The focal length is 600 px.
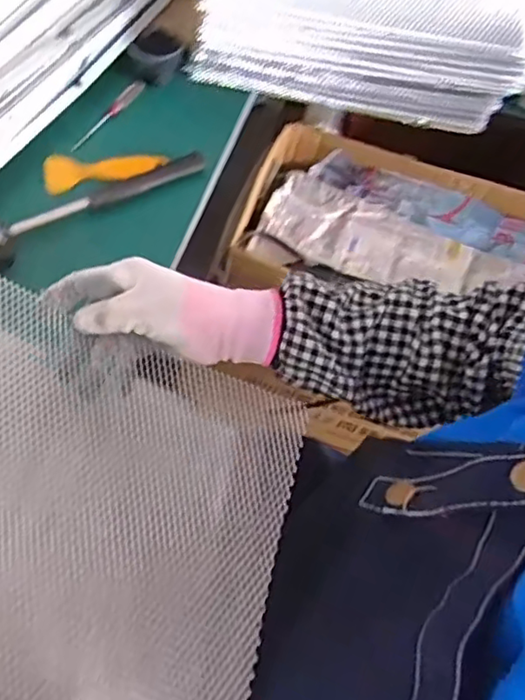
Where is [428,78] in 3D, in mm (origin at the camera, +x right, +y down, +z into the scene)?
(162, -280, 654)

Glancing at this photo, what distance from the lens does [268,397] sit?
47.0 centimetres

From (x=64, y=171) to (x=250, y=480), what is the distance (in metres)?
0.375

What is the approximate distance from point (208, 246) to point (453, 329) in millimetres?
782

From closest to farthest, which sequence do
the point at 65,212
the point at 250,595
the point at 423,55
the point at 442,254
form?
the point at 250,595 < the point at 65,212 < the point at 423,55 < the point at 442,254

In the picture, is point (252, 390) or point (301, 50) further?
point (301, 50)

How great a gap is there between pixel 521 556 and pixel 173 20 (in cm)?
65.1

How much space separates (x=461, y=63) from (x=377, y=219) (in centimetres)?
24.6

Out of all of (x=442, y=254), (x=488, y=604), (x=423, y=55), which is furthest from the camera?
(x=442, y=254)

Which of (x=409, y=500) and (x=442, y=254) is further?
(x=442, y=254)

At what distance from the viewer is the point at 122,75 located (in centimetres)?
66.0

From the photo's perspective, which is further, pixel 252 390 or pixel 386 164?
pixel 386 164

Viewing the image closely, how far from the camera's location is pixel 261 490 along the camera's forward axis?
459 mm

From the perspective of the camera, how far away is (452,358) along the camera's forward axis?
18.26 inches

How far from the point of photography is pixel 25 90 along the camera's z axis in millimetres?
561

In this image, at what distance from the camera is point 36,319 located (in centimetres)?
42.5

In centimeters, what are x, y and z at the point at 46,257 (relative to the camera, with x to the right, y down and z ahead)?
(-21.8, -9.4, 57.2)

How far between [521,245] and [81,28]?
0.616 metres

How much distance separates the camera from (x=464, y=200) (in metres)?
0.861

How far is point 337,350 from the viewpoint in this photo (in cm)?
45.1

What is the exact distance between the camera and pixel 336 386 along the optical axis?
448 millimetres

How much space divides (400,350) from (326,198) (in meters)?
0.428

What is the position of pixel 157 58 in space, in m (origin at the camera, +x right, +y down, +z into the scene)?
(-0.118, -0.322, 0.643)
